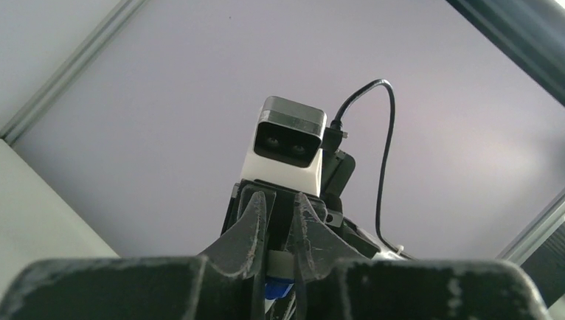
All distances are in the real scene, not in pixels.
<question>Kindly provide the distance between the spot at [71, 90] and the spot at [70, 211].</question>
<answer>30.9 cm</answer>
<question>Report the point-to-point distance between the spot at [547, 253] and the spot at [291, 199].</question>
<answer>81.3 cm</answer>
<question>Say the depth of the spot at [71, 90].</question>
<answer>77.1 cm</answer>
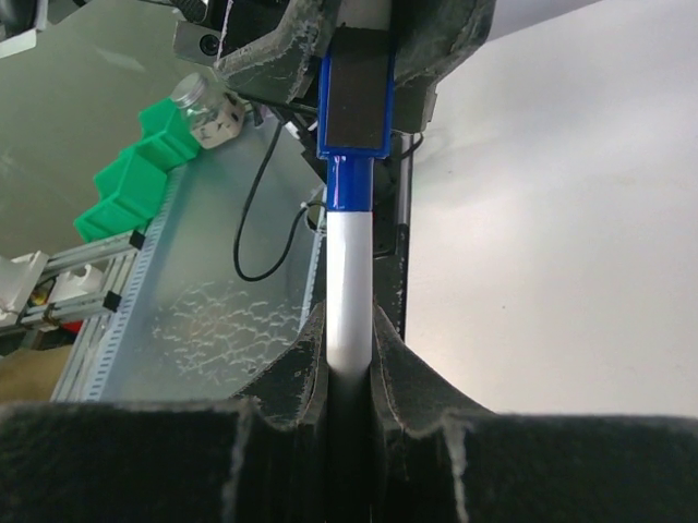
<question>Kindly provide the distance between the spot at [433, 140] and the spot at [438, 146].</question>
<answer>1.7 cm</answer>
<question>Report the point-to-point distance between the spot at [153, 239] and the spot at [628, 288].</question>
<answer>72.7 cm</answer>
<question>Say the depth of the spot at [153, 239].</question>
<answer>82.8 cm</answer>
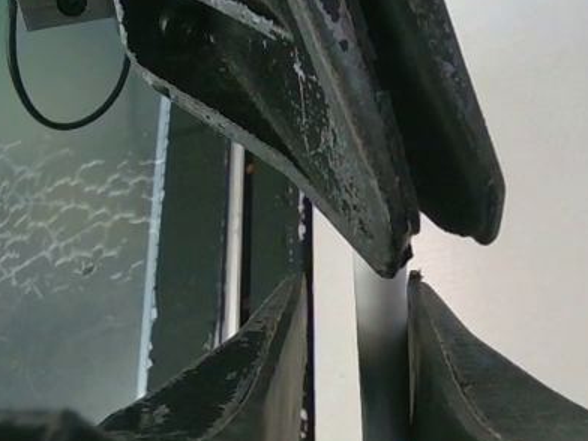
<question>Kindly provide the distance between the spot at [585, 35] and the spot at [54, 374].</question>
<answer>41.7 cm</answer>
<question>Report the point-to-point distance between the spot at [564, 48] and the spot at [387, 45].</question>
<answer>29.9 cm</answer>
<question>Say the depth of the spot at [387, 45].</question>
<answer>9.4 cm</answer>
